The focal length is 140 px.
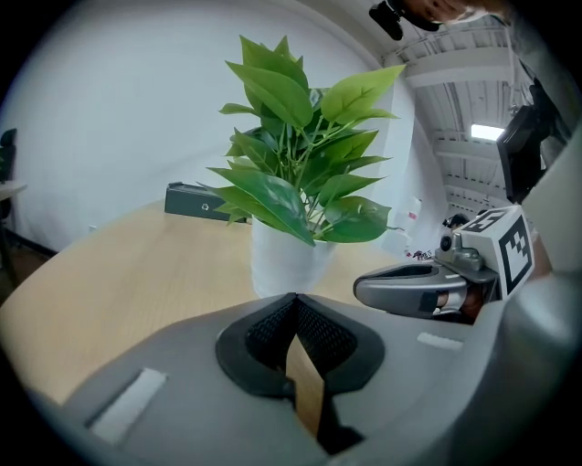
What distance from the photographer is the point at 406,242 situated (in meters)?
1.287

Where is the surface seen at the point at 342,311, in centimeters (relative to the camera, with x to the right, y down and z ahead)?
(3.2, 5.0, 7.7)

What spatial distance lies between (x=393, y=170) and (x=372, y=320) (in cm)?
150.5

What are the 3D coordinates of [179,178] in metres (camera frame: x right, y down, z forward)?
(-0.681, -0.328, 0.676)

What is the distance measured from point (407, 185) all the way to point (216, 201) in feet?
8.081

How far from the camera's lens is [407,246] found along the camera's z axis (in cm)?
130.7

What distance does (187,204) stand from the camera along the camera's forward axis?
0.352m

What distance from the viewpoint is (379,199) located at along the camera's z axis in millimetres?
1098

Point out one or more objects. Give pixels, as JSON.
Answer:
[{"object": "white pot", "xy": [282, 259]}]

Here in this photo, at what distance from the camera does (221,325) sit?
59mm

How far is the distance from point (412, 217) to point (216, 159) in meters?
1.972

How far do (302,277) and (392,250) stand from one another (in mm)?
1720

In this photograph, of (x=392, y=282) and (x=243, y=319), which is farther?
(x=392, y=282)

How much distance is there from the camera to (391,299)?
0.099 m

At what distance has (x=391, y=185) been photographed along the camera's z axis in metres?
1.107

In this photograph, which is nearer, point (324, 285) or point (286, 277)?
point (286, 277)

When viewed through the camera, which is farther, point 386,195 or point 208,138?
point 386,195

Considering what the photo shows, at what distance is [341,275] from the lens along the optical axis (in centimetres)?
29.5
